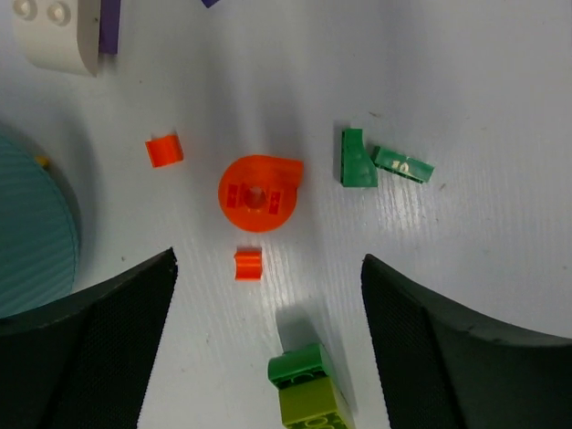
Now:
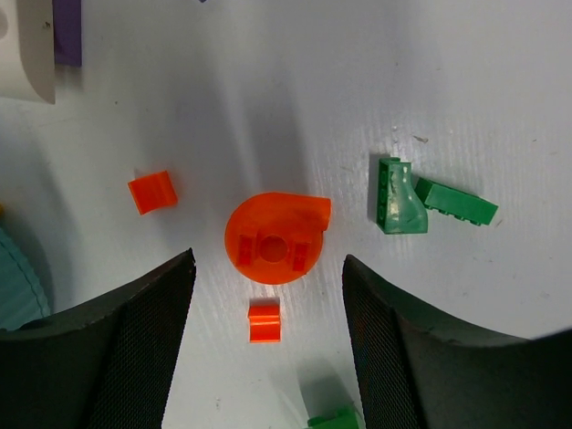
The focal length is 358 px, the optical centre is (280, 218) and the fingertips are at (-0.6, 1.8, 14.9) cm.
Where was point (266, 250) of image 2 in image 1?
[249, 198]
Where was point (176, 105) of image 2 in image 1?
[186, 84]
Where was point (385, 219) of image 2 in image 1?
[344, 176]
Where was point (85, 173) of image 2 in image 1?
[113, 135]
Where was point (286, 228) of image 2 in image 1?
[267, 183]
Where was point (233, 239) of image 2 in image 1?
[224, 190]
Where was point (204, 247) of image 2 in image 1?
[202, 196]
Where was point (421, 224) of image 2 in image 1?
[372, 180]
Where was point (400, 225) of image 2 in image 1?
[355, 180]
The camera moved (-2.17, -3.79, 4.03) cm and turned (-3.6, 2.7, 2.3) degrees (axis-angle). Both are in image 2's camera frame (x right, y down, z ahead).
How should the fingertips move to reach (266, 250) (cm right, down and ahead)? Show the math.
Match in image 1: (249, 198)
Lens distortion: small
With the camera's turn undone = (249, 198) rotated by (3.6, -2.7, -2.3) degrees = (230, 177)
Parallax in y = 177 - 250 = -73 px
Pixels from centre = 177 - 218 = -41 px
Depth = (focal length * move down - pixels from centre * move ahead) / parallax = (358 * (-3.79) - (-41) * 4.03) / (-73) = (-1356.82 - (-165.23)) / (-73) = -1191.59 / (-73) = 16.3 cm
Right of the camera = (x - centre x) * depth / focal length = (266 - 280) * 16.3 / 358 = -0.6 cm
Down from the camera = (y - centre y) * depth / focal length = (250 - 218) * 16.3 / 358 = 1.5 cm
From the fingertips = (right, down, depth) - fingertips = (-0.6, 1.5, 16.3) - (-0.6, 1.8, 14.9) = (0.0, -0.3, 1.4) cm
Would the fingertips close on that exact spot? maybe
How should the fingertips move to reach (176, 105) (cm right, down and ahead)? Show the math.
Match in image 1: (186, 84)
Lens distortion: small
With the camera's turn undone = (186, 84) rotated by (3.6, -2.7, -2.3) degrees = (159, 60)
Parallax in y = 60 - 105 = -45 px
Pixels from centre = 60 - 218 = -158 px
Depth = (focal length * move down - pixels from centre * move ahead) / parallax = (358 * (-3.79) - (-158) * 4.03) / (-45) = (-1356.82 - (-636.74)) / (-45) = -720.08 / (-45) = 16.0 cm
Right of the camera = (x - centre x) * depth / focal length = (176 - 280) * 16.0 / 358 = -4.6 cm
Down from the camera = (y - centre y) * depth / focal length = (105 - 218) * 16.0 / 358 = -5.1 cm
From the fingertips = (right, down, depth) - fingertips = (-4.6, -5.1, 16.0) - (-0.6, 1.8, 14.9) = (-4.0, -6.9, 1.1) cm
Would the fingertips close on that exact spot? no
